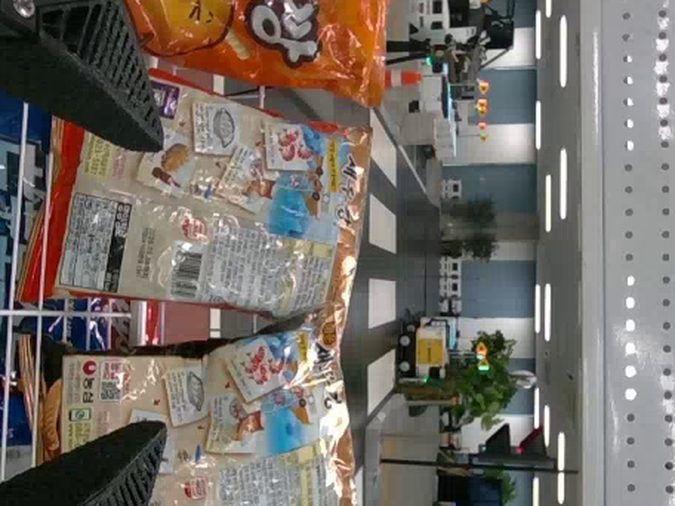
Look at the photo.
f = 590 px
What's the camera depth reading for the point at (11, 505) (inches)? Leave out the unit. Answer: 4.6
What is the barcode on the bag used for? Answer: Scanning the product at checkout
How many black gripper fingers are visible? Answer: Two
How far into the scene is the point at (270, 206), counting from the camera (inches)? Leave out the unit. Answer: 16.4
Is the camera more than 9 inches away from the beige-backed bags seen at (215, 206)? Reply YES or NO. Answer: YES
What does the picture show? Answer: A sideways view of packaged snack bags by a white wire rack, with black gripper fingers at the edge and a large indoor space with plants and ceiling lights behind.
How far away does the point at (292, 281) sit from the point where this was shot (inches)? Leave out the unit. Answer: 16.6
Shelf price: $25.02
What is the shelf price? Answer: $25.02
